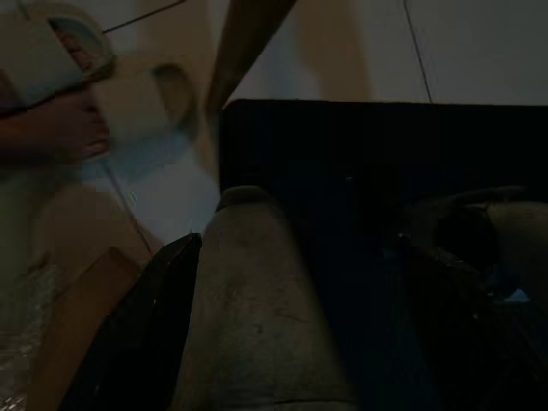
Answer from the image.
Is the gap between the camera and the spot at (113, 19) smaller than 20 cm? no
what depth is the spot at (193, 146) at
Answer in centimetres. approximately 52.0 cm
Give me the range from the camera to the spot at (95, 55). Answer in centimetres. approximately 45.4 cm
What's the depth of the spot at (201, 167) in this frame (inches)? approximately 20.8 in
